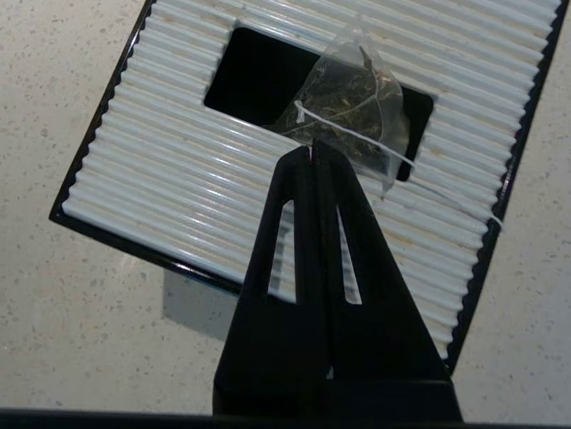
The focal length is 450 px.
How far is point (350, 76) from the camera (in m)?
0.140
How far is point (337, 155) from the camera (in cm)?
11.4
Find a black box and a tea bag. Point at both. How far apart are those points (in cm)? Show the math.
Black box: pixel (217, 153), depth ≈ 13.8 cm
Tea bag: pixel (347, 110), depth ≈ 14.0 cm
Offset across the image ≈ 4.2 cm
Depth offset = 14.0 − 13.8 = 0.2 cm
Total distance = √(offset across the image² + depth offset²) = √(4.2² + 0.2²) = 4.2 cm
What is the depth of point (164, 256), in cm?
13.4
